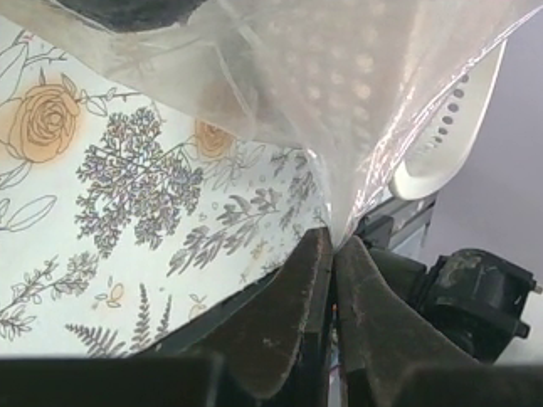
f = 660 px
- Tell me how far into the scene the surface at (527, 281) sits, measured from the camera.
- 50.9 cm or so.
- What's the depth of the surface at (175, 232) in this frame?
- About 30.9 cm.
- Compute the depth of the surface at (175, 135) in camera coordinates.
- About 28.4 cm from the camera.
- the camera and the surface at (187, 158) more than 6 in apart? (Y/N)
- Y
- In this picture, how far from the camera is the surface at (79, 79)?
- Somewhere near 22.4 cm.
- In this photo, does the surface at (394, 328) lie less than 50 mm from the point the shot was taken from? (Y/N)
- N
